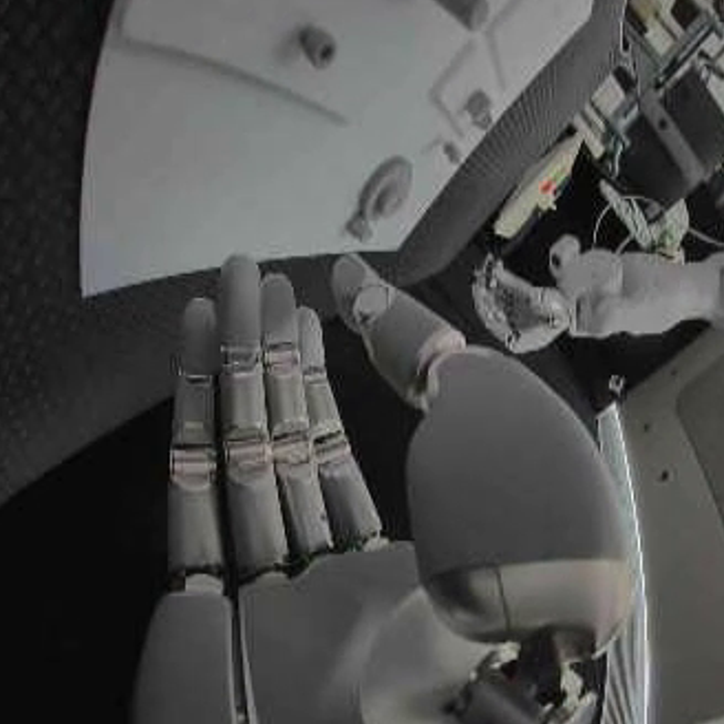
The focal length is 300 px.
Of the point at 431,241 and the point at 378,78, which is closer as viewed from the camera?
the point at 378,78

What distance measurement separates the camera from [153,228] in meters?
0.134

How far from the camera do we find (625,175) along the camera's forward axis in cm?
81.7

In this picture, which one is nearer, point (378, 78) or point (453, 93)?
point (378, 78)

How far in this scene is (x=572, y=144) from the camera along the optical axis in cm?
102.1

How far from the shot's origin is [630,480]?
1.707 m

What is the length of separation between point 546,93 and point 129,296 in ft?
1.796

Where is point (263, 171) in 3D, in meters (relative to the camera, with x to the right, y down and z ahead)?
(-0.062, -0.094, 0.162)

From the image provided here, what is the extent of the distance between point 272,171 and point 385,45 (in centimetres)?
9.2

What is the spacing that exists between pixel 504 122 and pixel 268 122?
353mm

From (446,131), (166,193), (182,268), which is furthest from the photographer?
(446,131)

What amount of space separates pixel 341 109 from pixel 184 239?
0.377 feet

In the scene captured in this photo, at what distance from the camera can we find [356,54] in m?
0.129

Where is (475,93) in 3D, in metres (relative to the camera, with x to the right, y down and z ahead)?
(0.102, -0.204, 0.219)

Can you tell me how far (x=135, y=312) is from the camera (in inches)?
6.78

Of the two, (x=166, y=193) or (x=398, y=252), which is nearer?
(x=166, y=193)

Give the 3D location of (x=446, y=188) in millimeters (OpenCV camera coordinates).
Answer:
(120, -204, 388)

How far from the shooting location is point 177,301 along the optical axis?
200 millimetres

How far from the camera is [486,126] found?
0.254 metres

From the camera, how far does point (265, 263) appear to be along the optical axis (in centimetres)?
23.5

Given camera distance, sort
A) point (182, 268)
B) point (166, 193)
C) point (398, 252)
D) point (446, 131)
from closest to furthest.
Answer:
point (166, 193), point (182, 268), point (446, 131), point (398, 252)

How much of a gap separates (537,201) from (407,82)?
1743mm

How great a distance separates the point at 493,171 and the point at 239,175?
468 millimetres
